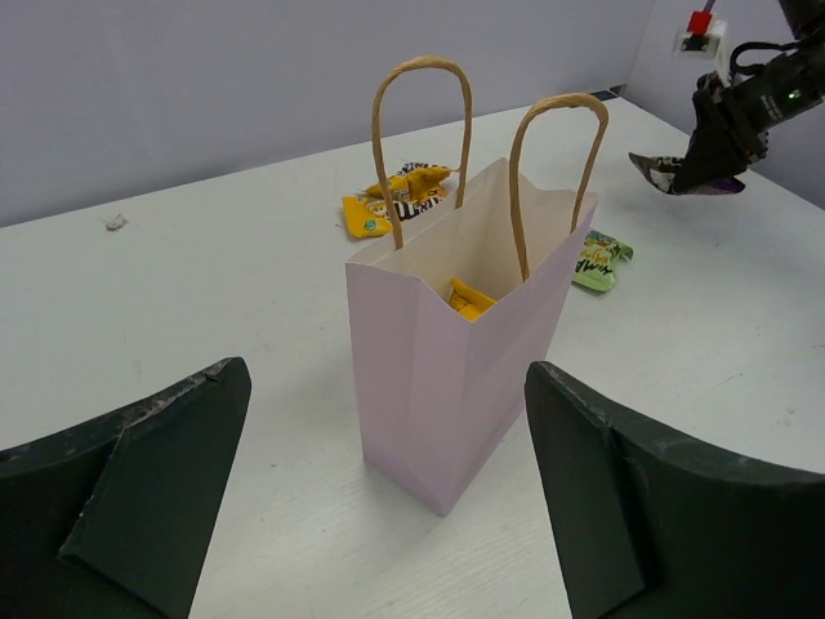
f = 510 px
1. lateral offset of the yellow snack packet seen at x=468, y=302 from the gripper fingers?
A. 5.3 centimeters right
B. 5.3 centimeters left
A
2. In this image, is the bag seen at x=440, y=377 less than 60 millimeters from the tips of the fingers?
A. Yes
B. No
B
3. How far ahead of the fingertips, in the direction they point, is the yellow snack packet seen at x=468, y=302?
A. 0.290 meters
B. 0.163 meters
B
